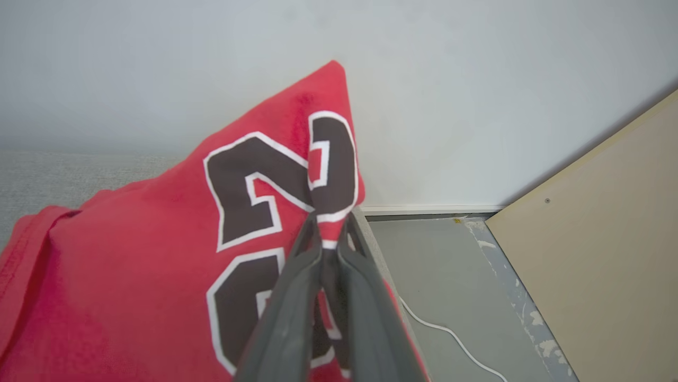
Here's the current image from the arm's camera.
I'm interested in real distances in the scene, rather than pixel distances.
A straight line from the spot at (617, 280) to the spot at (363, 40) would be 746 millimeters long.
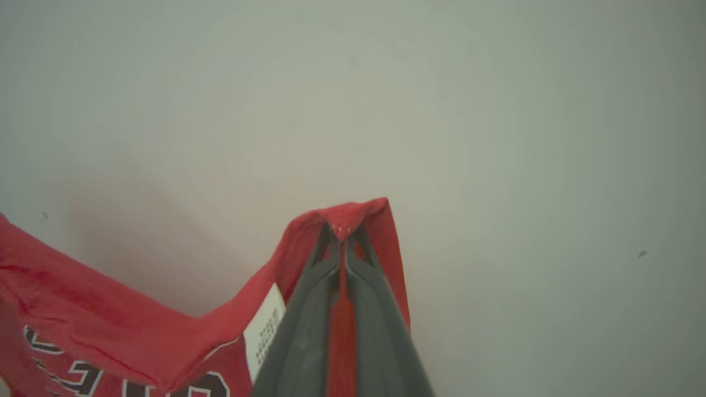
A straight line from the spot at (172, 41) to the spot at (604, 47) would be 342 millimeters long.
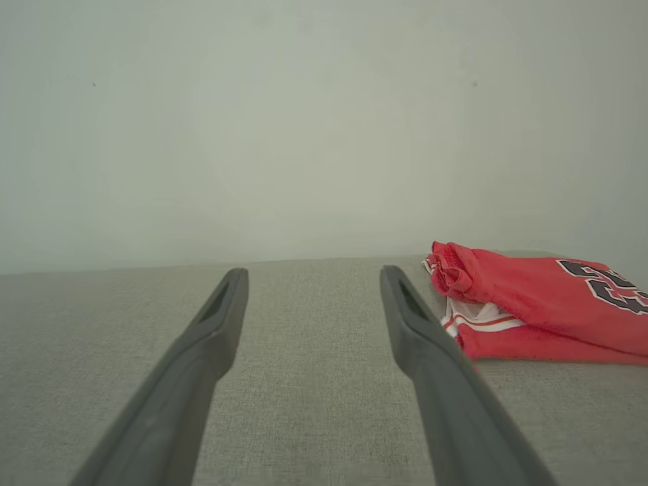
A straight line from the spot at (312, 111) to the jersey at (555, 304) would be 404 millimeters long.
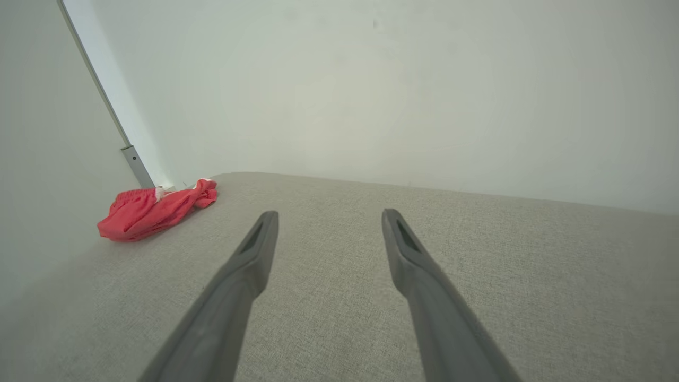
A straight line from the spot at (236, 103) to the garment at (154, 209) would be 431 millimeters long.
